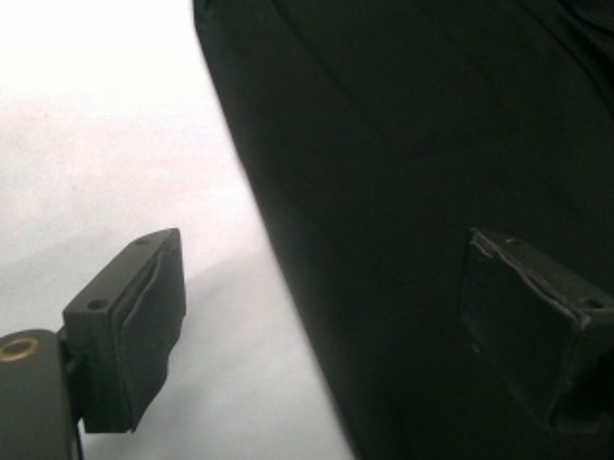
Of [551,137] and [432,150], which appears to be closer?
[432,150]

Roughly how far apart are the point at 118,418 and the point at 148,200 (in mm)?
74

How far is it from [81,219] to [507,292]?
4.38 inches

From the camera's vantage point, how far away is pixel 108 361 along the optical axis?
63mm

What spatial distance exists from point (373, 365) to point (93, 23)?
152mm

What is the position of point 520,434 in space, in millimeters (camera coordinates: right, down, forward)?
(64, 62, 129)

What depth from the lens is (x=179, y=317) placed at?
0.308 feet

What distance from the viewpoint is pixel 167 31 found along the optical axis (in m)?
0.153

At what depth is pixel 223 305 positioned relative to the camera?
0.119 metres

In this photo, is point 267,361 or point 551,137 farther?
point 551,137

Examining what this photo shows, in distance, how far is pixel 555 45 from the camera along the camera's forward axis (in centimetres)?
20.9

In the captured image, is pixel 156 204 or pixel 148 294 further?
pixel 156 204

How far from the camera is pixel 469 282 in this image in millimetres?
94

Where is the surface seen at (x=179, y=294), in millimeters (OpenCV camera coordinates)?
(-29, 14, 92)

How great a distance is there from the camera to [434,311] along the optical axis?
0.449 feet

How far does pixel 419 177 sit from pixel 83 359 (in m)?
0.127

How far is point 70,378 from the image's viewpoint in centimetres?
6.1

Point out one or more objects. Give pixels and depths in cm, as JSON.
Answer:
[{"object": "table", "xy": [20, 144], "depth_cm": 12.1}, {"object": "shorts", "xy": [451, 144], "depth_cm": 16.7}]
